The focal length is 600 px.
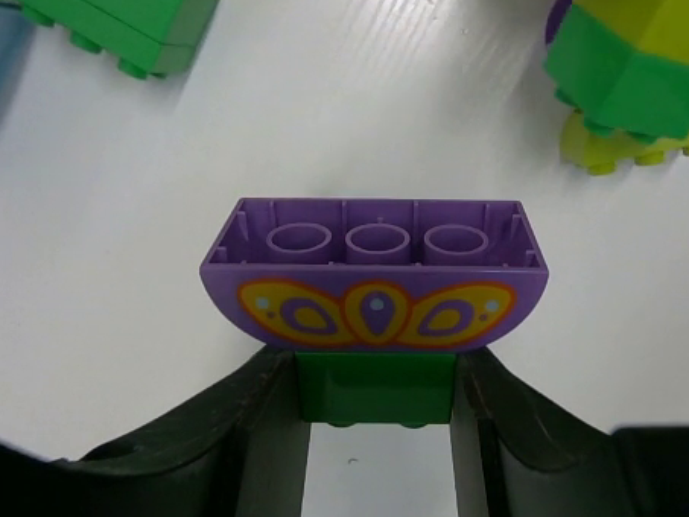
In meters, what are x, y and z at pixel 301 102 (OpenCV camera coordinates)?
(-0.015, -0.055, 0.214)

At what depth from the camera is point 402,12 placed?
0.201 meters

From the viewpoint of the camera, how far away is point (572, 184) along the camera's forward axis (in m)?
0.212

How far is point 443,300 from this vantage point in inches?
4.26

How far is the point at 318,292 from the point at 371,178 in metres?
0.116

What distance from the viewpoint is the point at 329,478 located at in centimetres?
26.1

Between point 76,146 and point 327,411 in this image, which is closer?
point 327,411

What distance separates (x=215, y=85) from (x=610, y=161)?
0.138 metres

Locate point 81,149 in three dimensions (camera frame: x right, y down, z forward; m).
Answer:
(-0.095, -0.040, 0.228)

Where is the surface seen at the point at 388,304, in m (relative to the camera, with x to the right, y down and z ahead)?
(0.008, 0.009, 0.110)

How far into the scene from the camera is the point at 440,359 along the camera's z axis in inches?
4.61

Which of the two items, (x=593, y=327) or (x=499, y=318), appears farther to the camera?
(x=593, y=327)

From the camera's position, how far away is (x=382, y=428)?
0.823 ft

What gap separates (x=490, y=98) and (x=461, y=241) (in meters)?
0.104

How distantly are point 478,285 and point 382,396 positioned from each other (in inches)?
1.35

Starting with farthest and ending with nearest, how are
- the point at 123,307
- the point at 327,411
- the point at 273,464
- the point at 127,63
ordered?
the point at 123,307 → the point at 127,63 → the point at 327,411 → the point at 273,464

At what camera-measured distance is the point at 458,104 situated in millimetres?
208

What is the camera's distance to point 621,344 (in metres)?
0.228

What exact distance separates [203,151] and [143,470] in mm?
178

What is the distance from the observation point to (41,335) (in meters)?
0.254

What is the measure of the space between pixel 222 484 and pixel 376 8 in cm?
17.2

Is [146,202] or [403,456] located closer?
[146,202]

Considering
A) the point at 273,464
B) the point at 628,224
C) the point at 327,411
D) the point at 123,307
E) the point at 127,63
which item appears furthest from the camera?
the point at 123,307
